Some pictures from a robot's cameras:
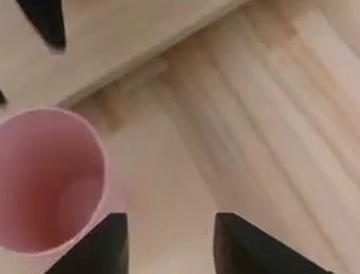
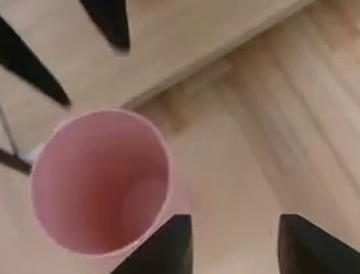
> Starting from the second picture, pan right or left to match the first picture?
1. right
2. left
1
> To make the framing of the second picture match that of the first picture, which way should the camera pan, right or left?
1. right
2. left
1
